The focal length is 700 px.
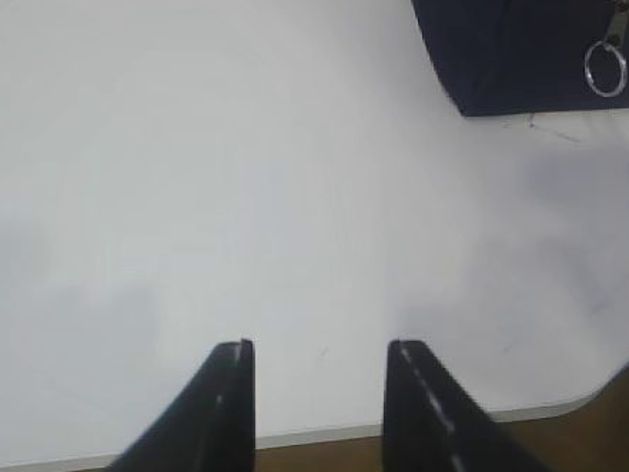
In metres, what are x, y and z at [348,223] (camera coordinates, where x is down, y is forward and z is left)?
(-0.008, 0.407, -0.020)

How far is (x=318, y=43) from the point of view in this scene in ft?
1.605

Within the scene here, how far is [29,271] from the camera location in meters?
0.400

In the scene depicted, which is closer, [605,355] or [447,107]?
[605,355]

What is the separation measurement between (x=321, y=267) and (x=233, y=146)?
10.6 cm

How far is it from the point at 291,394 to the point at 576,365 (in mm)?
143

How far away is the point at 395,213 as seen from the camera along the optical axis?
40.9 cm

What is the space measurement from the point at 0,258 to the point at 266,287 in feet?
0.512

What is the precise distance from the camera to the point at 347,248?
39.8 centimetres

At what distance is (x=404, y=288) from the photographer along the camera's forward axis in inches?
15.07

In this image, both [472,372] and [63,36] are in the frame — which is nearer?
[472,372]

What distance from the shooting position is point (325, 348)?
36.7 centimetres

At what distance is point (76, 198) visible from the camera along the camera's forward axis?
0.427m

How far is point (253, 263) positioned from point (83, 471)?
13.8 cm

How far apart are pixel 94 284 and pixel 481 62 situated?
253 millimetres

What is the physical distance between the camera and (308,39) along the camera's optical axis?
0.492 metres

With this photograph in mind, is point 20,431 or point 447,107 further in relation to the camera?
point 447,107

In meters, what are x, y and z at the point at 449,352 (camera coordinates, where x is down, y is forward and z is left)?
(0.060, 0.363, -0.069)

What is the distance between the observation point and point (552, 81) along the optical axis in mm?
411

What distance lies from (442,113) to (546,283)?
0.429 ft

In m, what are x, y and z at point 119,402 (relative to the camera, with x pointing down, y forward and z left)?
(0.084, 0.357, 0.098)
